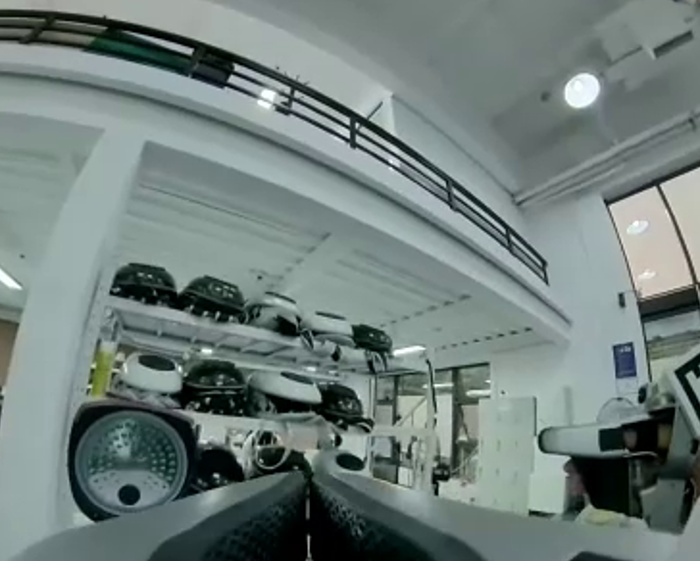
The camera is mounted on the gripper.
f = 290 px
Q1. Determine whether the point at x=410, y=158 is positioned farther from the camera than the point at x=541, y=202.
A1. no

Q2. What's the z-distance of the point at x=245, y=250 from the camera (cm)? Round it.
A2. 271

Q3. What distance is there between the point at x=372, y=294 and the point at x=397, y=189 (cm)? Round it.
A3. 173

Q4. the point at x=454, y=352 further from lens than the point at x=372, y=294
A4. yes

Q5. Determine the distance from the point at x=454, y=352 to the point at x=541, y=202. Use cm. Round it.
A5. 332

